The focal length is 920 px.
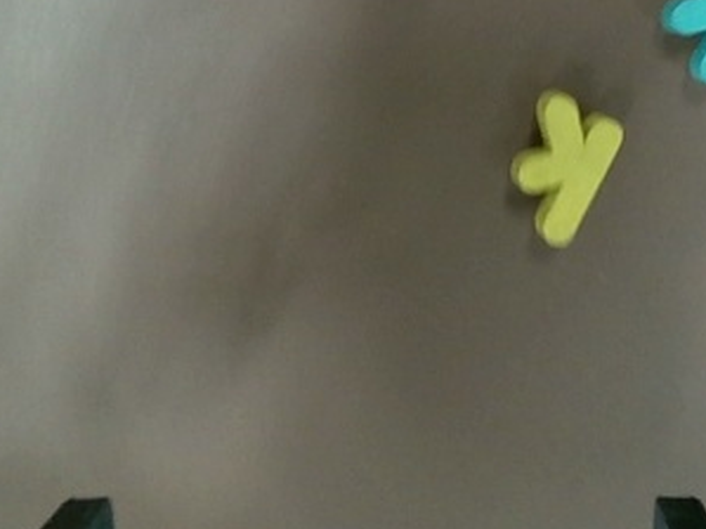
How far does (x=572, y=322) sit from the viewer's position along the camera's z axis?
24.0cm

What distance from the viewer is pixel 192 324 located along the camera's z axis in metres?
0.230

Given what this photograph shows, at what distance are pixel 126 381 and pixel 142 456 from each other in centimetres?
2.1

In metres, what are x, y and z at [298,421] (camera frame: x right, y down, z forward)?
(-0.013, 0.039, 0.240)

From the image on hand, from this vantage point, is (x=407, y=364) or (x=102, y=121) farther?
(x=407, y=364)

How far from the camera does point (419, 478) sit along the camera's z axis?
0.249 m

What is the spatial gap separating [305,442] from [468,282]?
5.9cm

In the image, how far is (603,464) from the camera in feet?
0.835

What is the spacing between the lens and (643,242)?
23.5 cm

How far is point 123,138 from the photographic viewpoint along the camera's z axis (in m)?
0.213

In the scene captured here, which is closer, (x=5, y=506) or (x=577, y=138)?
(x=577, y=138)

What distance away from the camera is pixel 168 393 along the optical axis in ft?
0.769

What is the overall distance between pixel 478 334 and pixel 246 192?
70 millimetres

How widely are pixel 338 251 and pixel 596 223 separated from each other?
66mm

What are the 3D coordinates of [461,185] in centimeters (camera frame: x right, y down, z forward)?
(2.7, -2.0, 22.5)

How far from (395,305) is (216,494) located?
67 mm

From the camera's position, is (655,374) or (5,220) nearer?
(5,220)

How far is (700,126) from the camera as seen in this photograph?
226mm

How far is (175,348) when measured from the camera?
23.1 cm

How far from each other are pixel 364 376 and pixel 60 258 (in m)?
0.079

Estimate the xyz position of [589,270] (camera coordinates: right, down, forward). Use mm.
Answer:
(62, 2, 236)
